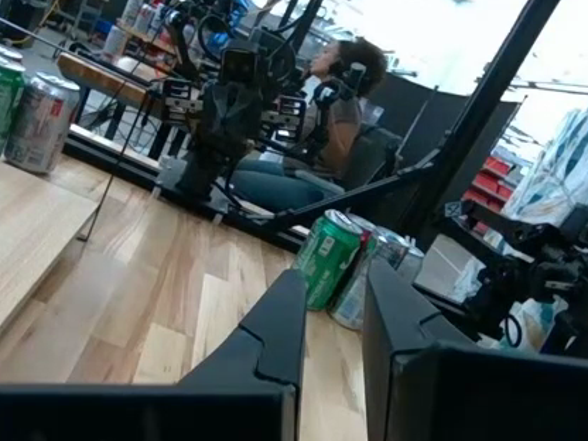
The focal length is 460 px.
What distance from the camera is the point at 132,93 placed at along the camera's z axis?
164.2 cm

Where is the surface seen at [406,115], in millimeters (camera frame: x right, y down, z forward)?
(1045, -989, 4341)

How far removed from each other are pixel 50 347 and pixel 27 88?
0.350 meters

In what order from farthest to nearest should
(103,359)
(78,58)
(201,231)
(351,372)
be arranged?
(78,58) → (201,231) → (351,372) → (103,359)

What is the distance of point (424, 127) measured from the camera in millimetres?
4210

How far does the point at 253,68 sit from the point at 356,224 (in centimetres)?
24.8

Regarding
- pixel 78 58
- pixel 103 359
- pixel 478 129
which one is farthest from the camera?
pixel 78 58

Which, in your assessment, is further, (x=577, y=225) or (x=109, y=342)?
(x=577, y=225)

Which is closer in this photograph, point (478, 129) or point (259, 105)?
point (259, 105)

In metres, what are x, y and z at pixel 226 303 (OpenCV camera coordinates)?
(-0.079, 0.096, 0.531)

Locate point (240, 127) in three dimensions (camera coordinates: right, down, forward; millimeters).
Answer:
(-67, -116, 567)

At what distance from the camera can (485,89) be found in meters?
0.764

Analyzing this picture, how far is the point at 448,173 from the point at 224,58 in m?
0.437

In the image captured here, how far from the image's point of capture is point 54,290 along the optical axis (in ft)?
1.299

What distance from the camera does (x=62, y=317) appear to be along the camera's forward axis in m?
0.371

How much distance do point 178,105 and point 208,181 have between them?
17.9 centimetres

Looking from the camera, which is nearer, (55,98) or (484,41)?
(55,98)

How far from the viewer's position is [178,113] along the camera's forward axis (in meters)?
0.598

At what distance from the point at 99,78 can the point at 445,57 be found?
4.189m

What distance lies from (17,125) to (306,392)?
46.2 cm

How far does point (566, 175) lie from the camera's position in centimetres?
265.4

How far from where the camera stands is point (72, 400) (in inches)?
1.37

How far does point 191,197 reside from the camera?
742 millimetres
